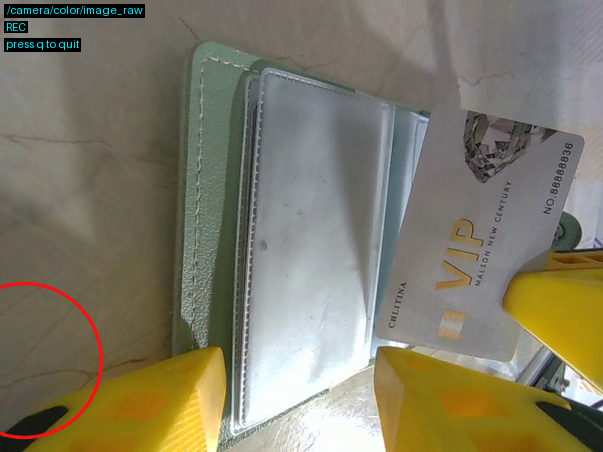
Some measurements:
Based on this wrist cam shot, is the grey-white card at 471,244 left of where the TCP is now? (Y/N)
N
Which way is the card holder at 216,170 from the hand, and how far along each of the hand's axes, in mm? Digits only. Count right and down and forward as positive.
[-20, -46, 16]
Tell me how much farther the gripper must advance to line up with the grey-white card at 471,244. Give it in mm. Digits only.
48
